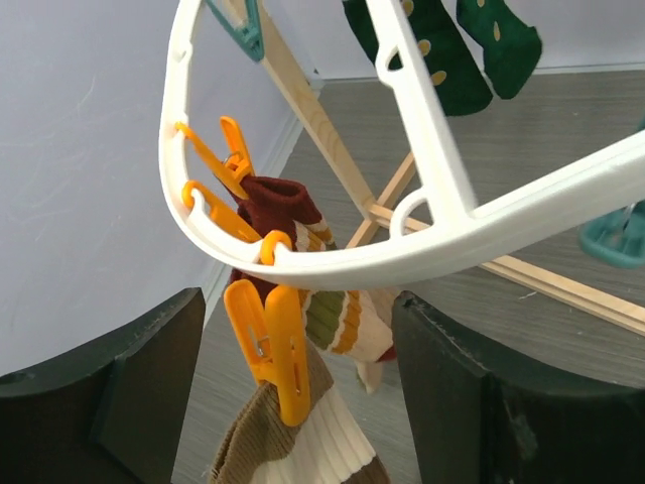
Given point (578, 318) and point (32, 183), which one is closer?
point (578, 318)

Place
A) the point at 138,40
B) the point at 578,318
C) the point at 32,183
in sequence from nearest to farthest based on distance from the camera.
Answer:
the point at 578,318, the point at 32,183, the point at 138,40

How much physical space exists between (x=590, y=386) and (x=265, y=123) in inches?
31.92

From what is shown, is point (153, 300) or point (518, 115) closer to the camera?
point (518, 115)

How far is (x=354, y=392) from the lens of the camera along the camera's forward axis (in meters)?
0.525

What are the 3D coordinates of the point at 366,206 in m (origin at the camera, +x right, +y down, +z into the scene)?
(0.057, -0.047, 0.584)

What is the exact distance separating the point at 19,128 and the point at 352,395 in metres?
0.507

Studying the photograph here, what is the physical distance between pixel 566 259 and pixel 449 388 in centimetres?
47.2

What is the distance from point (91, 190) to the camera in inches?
22.79

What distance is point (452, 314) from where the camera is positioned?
1.712 feet

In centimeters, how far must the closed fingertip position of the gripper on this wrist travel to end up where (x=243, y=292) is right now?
2.2

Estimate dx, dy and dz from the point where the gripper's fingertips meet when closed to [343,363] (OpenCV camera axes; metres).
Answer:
(0.035, 0.133, 0.399)

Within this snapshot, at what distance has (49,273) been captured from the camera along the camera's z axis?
1.811ft

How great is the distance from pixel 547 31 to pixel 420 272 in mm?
619

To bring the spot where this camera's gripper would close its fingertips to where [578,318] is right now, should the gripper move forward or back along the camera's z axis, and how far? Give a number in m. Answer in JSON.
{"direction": "forward", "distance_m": 0.315}

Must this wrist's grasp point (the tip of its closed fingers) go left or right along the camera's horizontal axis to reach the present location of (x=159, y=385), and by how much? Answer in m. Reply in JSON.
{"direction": "left", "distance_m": 0.030}

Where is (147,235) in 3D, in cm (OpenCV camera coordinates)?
(-27.1, -1.0, 66.3)

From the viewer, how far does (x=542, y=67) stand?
2.090 ft

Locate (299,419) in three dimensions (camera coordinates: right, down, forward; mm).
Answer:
(-9, 70, 170)

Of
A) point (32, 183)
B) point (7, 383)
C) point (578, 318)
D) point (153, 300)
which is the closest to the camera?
point (7, 383)

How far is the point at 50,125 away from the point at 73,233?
0.140 metres

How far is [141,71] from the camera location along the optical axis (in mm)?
608

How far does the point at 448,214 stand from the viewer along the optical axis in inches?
4.45

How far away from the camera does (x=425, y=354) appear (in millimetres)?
111

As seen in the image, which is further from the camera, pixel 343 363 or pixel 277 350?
pixel 343 363

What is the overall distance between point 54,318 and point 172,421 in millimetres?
556

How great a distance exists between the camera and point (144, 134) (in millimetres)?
631
